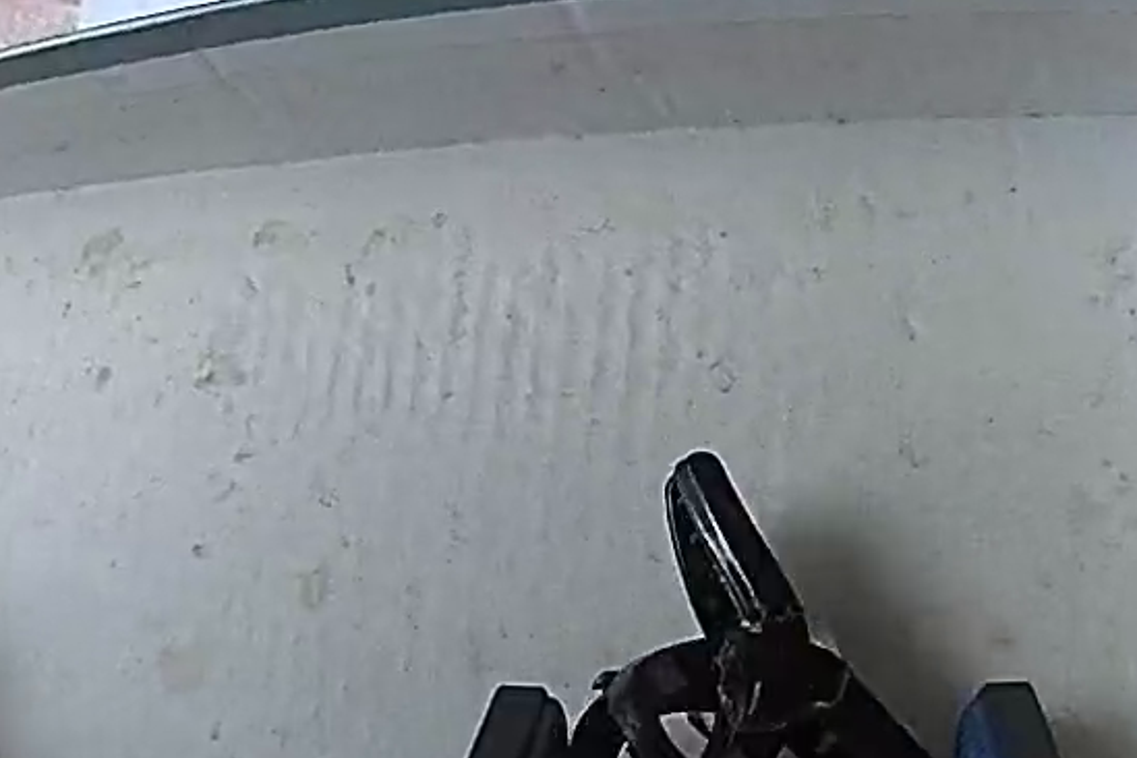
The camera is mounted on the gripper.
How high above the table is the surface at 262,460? It's 0.0 cm up.
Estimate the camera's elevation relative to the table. The camera is at 13.6 cm.
